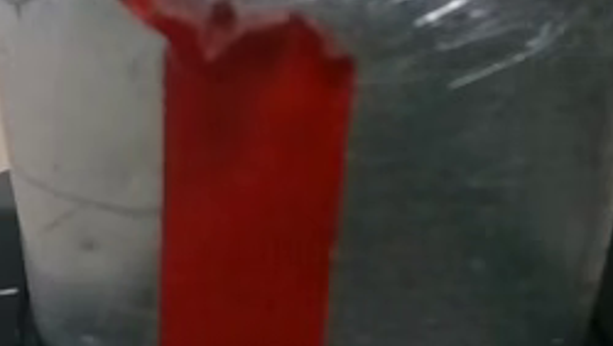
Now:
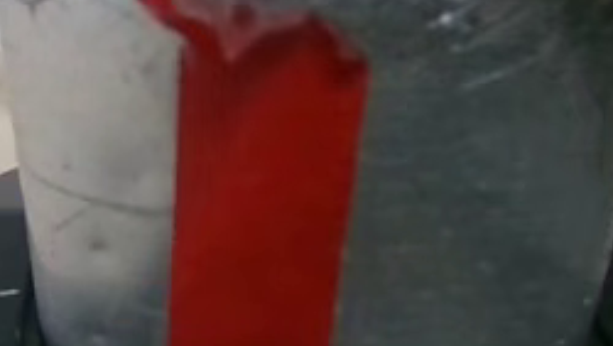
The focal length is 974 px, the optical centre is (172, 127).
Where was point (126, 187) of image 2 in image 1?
moved
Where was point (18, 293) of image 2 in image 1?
on the gripper
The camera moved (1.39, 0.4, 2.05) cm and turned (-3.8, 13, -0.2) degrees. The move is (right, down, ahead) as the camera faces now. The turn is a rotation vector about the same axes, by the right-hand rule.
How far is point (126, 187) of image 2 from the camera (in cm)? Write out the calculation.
Match in image 1: it moved, so can't triangulate
Depth by eye ≈ 5.8 cm
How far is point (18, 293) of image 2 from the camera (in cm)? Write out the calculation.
Match in image 1: it moves with the camera, so can't triangulate
Depth by eye ≈ 6.9 cm
